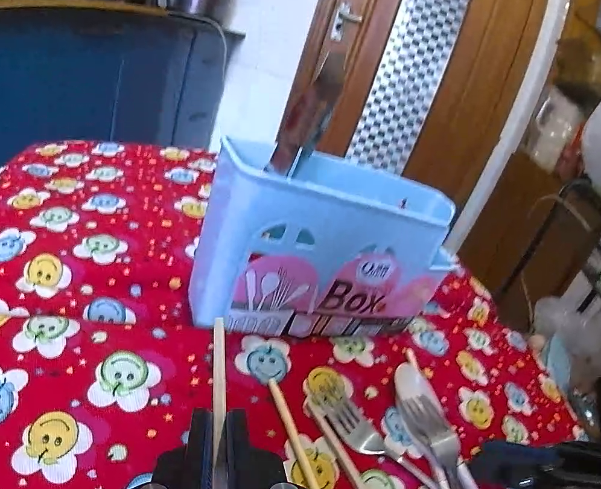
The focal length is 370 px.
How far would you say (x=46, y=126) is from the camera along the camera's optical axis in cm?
63.1

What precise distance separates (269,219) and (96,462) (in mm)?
149

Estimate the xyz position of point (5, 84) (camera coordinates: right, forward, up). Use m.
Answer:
(-0.490, 0.470, 0.326)

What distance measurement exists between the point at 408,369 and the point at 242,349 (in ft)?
0.383

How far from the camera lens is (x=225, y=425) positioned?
0.339ft

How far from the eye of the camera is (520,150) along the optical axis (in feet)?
4.145

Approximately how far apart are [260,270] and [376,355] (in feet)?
0.387

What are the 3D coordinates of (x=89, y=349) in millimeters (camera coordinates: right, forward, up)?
(-116, 177, -55)

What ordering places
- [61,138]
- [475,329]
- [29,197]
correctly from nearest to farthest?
1. [29,197]
2. [475,329]
3. [61,138]

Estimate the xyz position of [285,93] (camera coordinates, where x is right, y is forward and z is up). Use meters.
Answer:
(-0.036, 1.528, 0.657)

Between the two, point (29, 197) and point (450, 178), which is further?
point (450, 178)

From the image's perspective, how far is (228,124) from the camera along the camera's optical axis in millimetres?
1622

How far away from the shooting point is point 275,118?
1.584 metres

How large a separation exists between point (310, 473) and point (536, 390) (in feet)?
0.959

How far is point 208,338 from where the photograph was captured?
21.9 cm

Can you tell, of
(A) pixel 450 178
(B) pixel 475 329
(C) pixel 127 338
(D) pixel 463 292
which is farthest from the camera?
(A) pixel 450 178

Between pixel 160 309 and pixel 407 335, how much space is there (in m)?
0.201

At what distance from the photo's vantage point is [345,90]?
1477mm

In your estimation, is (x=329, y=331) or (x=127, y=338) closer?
(x=127, y=338)

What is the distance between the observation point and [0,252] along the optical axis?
8.13 inches

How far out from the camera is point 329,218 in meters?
0.206

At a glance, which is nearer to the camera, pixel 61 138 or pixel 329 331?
pixel 329 331

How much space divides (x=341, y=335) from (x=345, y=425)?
0.080 m
